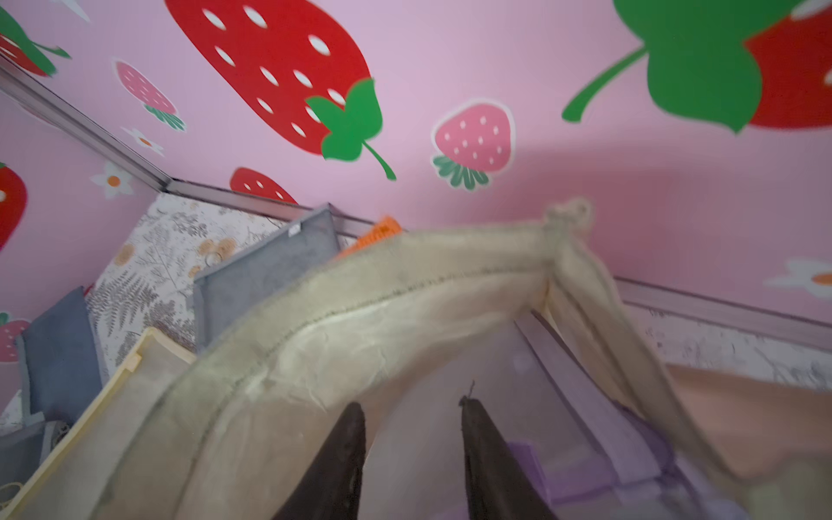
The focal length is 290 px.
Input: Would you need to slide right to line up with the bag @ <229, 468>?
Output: No
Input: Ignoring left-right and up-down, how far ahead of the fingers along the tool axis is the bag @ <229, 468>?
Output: Approximately 19 mm
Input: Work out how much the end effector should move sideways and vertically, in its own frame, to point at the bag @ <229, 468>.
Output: 88 mm to the left, 61 mm down
